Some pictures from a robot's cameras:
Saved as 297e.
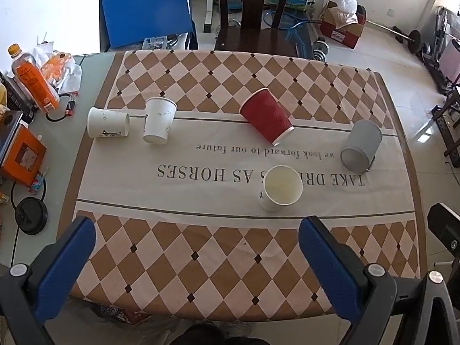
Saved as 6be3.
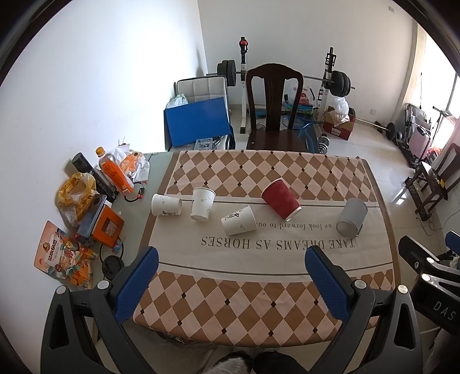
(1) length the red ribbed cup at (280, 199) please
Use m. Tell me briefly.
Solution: It's about 0.118 metres long.
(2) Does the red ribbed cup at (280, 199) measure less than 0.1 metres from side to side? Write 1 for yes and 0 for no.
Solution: 1
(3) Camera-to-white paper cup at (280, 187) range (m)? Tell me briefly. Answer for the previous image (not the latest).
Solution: 0.466 metres, roughly.
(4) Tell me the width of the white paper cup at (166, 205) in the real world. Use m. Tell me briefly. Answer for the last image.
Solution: Around 0.061 metres across.
